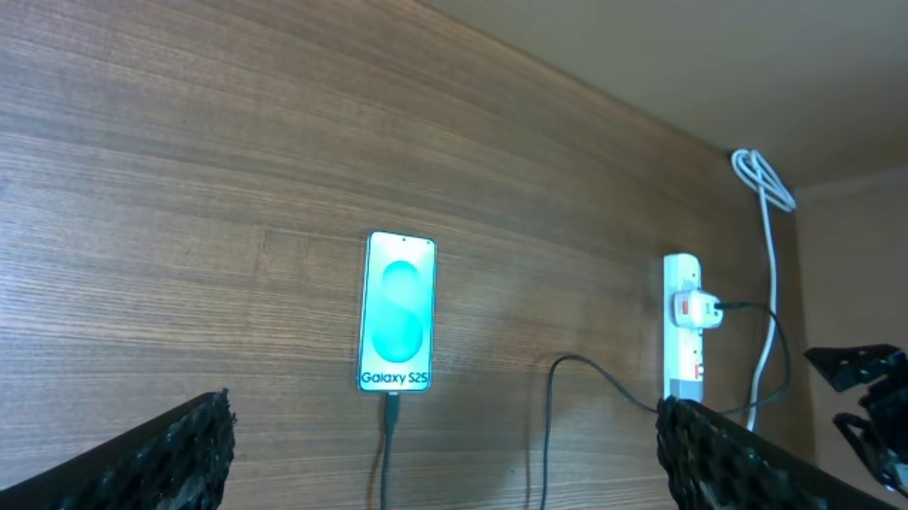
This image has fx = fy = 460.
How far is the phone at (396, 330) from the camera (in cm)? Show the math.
Real size ~ 14.4 cm
Edges: (393, 391), (401, 235)
Size in pixels = sqrt((401 - 393)**2 + (391 - 235)**2) = 156 px
Depth = focal length * real size / size in pixels = 460 * 14.4 / 156 = 42.5 cm
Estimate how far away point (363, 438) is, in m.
0.40
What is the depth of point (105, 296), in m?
0.32
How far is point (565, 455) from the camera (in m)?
0.52
